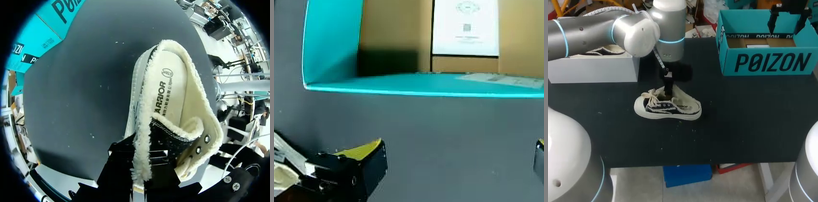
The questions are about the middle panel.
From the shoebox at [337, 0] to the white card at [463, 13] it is 0.21 m.
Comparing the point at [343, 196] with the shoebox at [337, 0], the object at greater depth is the shoebox at [337, 0].
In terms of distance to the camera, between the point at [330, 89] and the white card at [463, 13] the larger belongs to the white card at [463, 13].
